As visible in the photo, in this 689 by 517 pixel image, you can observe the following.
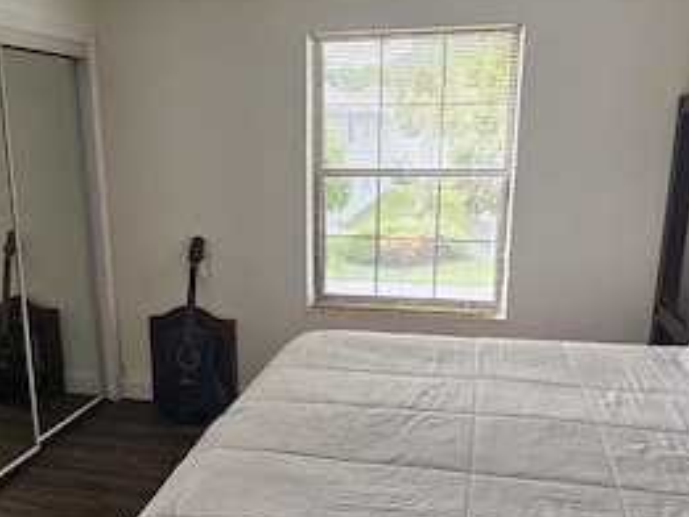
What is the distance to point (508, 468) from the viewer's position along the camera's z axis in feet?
5.47

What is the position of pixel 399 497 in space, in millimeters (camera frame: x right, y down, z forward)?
(117, 543, 1509)

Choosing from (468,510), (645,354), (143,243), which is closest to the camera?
(468,510)

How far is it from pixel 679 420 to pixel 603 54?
184 cm

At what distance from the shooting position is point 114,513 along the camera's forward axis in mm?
2651

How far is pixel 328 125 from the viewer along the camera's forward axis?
355 centimetres

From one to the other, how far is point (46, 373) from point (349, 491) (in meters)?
2.39

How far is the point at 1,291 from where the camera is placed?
300 centimetres

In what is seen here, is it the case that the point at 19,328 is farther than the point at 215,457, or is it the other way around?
the point at 19,328

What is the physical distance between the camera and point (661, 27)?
316 cm

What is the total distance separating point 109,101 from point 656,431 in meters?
3.02

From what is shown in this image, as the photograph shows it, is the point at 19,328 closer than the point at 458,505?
No

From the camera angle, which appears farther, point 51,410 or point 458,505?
point 51,410

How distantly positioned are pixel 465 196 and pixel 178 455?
1891 mm

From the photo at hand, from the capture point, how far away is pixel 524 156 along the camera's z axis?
3.33 m

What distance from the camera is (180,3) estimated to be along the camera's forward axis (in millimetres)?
3502

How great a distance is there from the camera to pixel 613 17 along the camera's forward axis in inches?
125

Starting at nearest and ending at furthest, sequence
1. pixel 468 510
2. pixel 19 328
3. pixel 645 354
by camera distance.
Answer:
1. pixel 468 510
2. pixel 645 354
3. pixel 19 328

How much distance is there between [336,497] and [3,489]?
2.02 meters

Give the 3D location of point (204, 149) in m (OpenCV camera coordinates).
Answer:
(-0.75, -0.56, 3.60)

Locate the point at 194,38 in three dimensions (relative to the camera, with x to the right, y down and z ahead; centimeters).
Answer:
(-78, -109, 352)

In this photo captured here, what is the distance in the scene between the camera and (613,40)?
320cm

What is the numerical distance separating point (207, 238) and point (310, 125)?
0.82 meters
